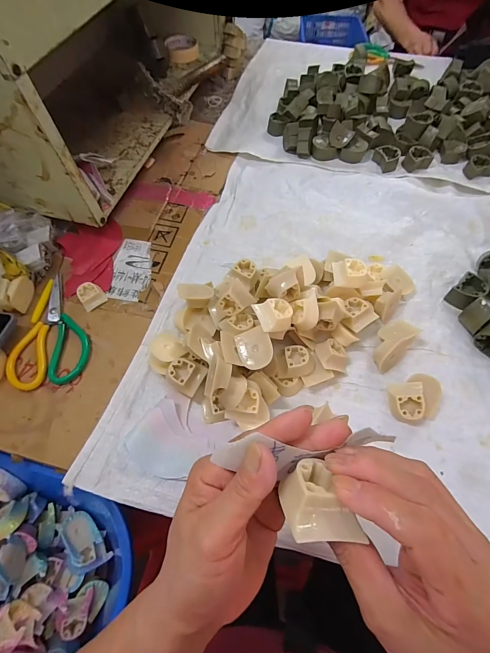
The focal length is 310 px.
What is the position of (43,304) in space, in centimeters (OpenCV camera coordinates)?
(-31.7, -3.4, 48.1)

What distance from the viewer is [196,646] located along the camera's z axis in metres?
0.181

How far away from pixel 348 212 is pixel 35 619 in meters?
0.744

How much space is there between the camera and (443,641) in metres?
0.137

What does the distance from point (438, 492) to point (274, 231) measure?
461 millimetres

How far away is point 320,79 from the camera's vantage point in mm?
695

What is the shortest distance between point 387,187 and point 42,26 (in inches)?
21.06

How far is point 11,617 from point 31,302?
409 mm

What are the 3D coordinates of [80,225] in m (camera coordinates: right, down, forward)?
(-0.288, -0.176, 0.533)

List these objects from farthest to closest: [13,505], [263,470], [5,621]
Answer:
[13,505] > [5,621] > [263,470]

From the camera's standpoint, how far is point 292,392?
0.406 metres

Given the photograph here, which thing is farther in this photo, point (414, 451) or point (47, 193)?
point (47, 193)

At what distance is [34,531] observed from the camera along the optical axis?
428 millimetres

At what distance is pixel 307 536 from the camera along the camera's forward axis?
0.157 meters

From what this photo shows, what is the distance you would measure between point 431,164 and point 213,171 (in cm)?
44.5

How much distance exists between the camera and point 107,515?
0.476 m

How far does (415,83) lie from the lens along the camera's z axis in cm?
71.2

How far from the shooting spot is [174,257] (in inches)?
20.37

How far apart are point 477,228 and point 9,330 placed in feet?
2.475

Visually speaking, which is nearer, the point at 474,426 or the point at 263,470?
the point at 263,470

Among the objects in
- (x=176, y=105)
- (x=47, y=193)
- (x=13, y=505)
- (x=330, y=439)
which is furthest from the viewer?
(x=176, y=105)

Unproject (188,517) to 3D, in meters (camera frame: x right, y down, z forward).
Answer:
(-0.033, 0.111, 0.178)

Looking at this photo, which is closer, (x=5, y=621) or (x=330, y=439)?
(x=330, y=439)
